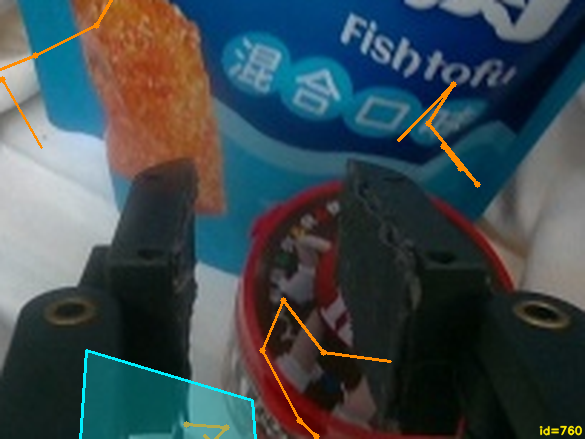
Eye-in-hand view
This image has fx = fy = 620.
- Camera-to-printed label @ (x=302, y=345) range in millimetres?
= 136
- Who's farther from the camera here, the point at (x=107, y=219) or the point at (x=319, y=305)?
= point at (x=107, y=219)
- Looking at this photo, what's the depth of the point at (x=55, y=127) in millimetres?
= 239
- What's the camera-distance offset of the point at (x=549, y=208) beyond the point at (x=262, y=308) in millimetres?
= 45
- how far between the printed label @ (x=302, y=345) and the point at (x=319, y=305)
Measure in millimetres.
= 10
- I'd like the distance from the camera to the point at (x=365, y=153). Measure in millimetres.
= 152
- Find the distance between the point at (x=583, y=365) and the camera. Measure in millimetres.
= 67
